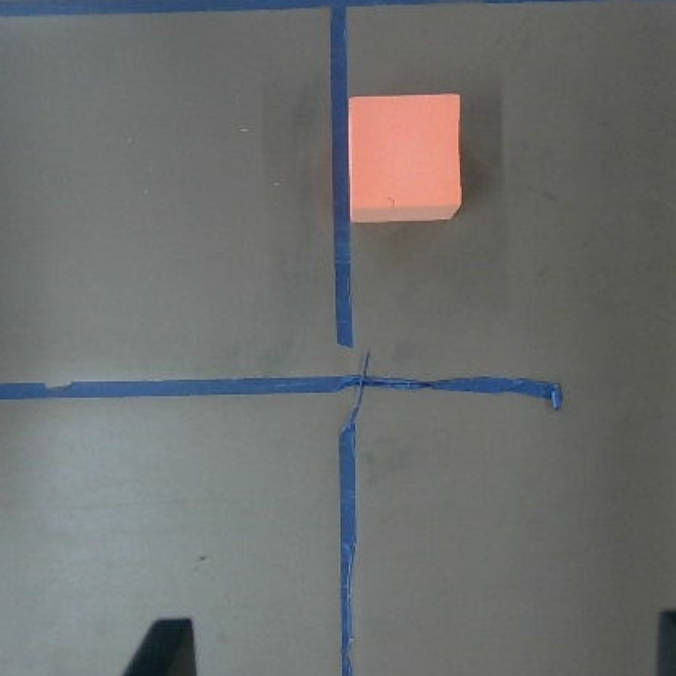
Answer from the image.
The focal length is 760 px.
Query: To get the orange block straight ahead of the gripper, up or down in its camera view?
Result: up
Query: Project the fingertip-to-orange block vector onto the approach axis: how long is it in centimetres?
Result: 27.2
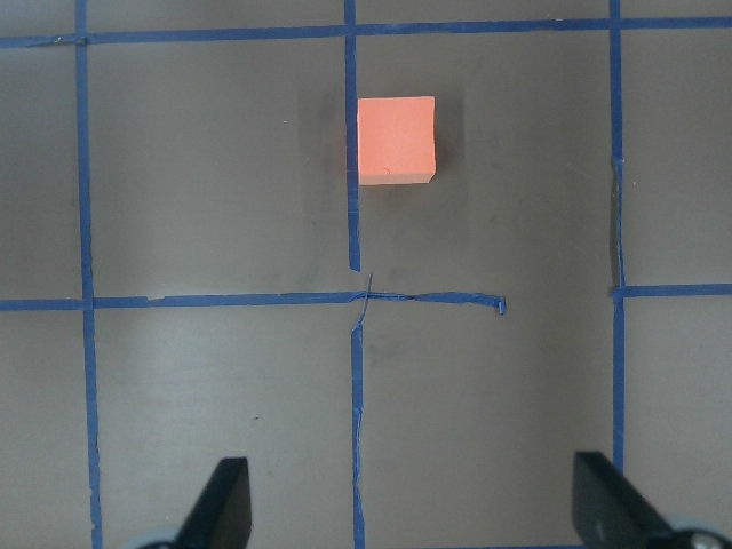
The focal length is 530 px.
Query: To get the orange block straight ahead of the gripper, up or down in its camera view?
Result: up
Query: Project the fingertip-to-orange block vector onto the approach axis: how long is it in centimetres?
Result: 27.6
